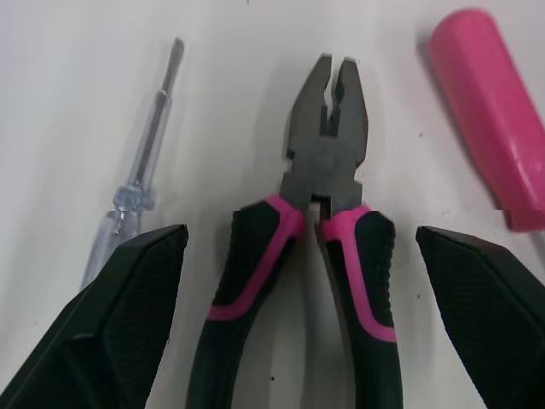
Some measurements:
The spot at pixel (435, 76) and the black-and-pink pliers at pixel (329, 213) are 3.0 inches apart.
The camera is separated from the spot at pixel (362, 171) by 4.7 inches.
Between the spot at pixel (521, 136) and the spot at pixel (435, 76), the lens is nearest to the spot at pixel (521, 136).
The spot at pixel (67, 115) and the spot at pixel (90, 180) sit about 1.0 inches from each other.
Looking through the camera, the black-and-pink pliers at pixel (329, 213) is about 3.9 inches away.
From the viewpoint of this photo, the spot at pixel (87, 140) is 4.5 inches away.
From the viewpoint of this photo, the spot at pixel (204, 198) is 4.4 inches away.
